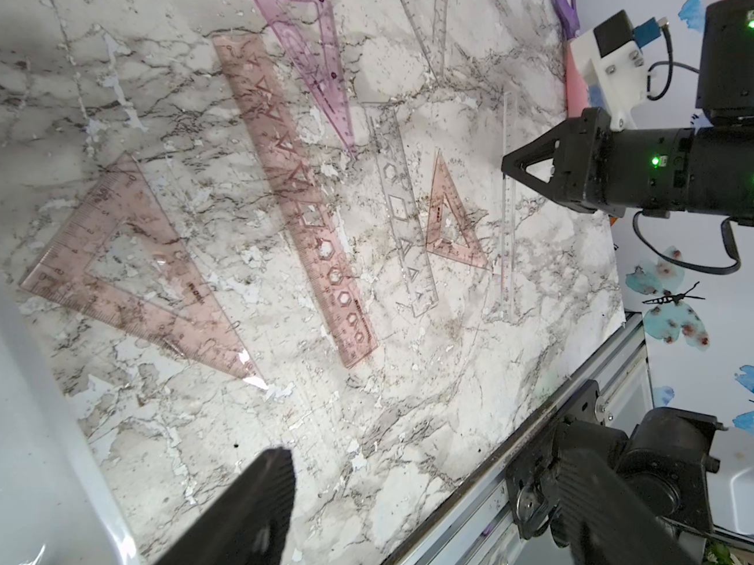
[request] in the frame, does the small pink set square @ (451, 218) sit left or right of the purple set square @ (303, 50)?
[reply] Right
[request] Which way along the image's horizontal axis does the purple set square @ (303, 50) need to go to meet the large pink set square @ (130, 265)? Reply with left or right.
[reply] Left
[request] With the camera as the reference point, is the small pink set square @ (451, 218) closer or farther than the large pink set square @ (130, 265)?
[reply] Farther
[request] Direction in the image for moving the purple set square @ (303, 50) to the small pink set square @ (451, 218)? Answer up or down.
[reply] Down
